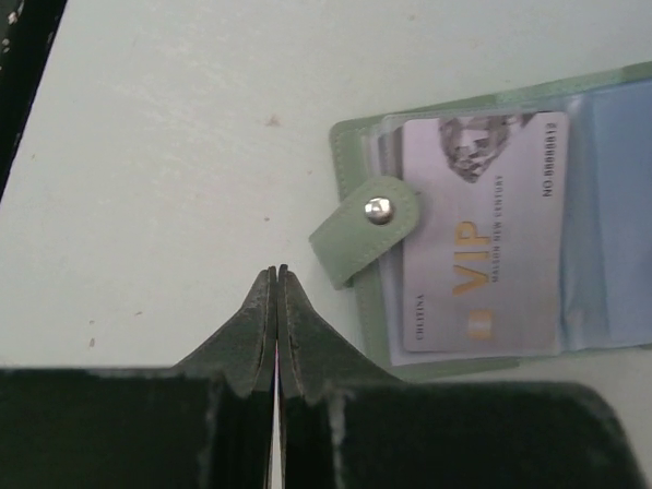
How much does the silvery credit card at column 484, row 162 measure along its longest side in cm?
Roughly 9.2 cm
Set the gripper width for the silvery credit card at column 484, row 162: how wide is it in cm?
Roughly 5.5 cm
